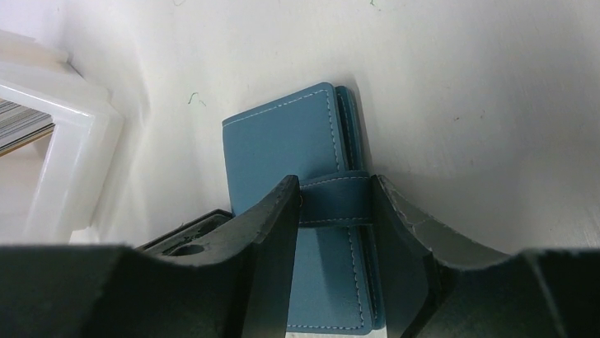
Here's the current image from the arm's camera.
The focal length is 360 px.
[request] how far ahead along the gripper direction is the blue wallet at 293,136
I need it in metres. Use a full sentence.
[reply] The blue wallet at 293,136 lies ahead of the gripper tips, along the gripper axis, by 0.022 m.
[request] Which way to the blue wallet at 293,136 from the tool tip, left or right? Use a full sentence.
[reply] Compared with the jaws, the blue wallet at 293,136 is off to the left.
